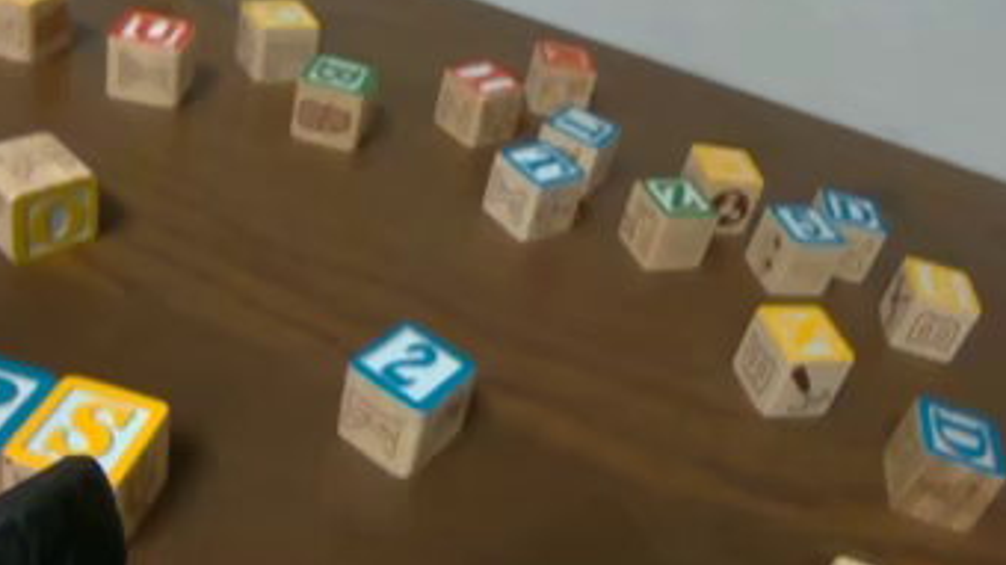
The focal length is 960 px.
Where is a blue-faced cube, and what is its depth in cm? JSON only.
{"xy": [409, 374], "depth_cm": 29.2}
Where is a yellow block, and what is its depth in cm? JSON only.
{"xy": [806, 332], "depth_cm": 36.5}
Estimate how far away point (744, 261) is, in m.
0.452
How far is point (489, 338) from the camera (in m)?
0.361
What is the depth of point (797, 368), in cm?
35.2
